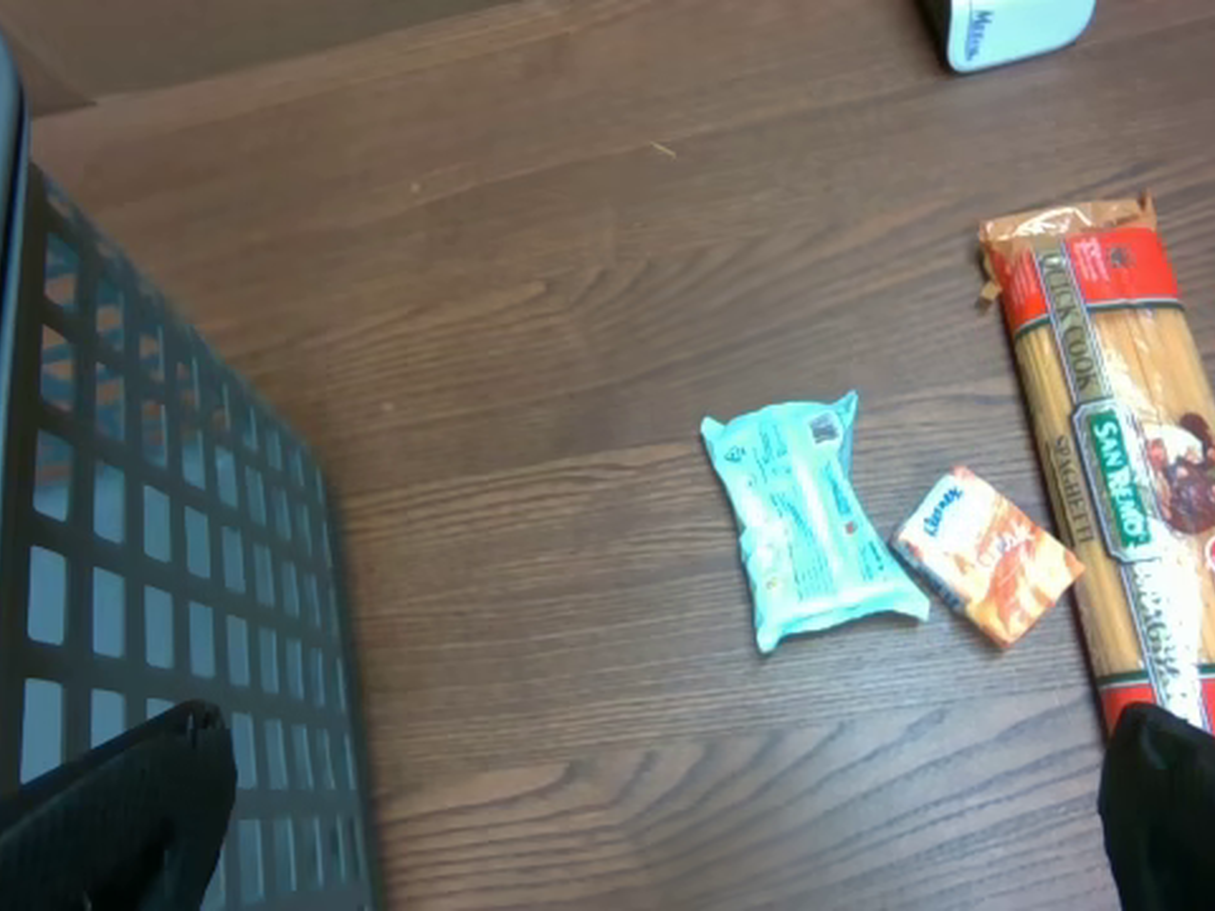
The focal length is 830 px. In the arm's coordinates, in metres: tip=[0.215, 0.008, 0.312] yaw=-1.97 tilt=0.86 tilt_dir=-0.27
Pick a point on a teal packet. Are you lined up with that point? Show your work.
Teal packet: pixel (828, 578)
Going straight down, the gripper lands at: (746, 783)
Error right in the picture ~ 0.043 m
Error up in the picture ~ 0.091 m
Picture right, in the arm's axes = (cos(yaw), sin(yaw)) = (cos(-1.97), sin(-1.97)) = (-0.389, -0.921)
Picture up, in the arm's axes = (-sin(yaw), cos(yaw)) = (0.921, -0.389)
Move = error right * picture right + error up * picture up = 0.043 * (-0.389, -0.921) + 0.091 * (0.921, -0.389) = (0.067, -0.075) m
Target = tip + move = (0.215, 0.008) + (0.067, -0.075) = (0.282, -0.067) m
Length of the move = sqrt(0.067**2 + (-0.075)**2) = 0.101 m
Lined up (within 0.02 m)? 0.101 >= 0.02, so no
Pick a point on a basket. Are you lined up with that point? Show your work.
Basket: pixel (89, 542)
Going straight down, the gripper lands at: (746, 783)
Error right in the picture ~ -0.181 m
Error up in the picture ~ 0.061 m
Picture right, in the arm's axes = (cos(yaw), sin(yaw)) = (cos(-1.97), sin(-1.97)) = (-0.389, -0.921)
Picture up, in the arm's axes = (-sin(yaw), cos(yaw)) = (0.921, -0.389)
Move = error right * picture right + error up * picture up = -0.181 * (-0.389, -0.921) + 0.061 * (0.921, -0.389) = (0.127, 0.143) m
Target = tip + move = (0.215, 0.008) + (0.127, 0.143) = (0.342, 0.151) m
Length of the move = sqrt(0.127**2 + 0.143**2) = 0.191 m
Lined up (within 0.02 m)? 0.191 >= 0.02, so no
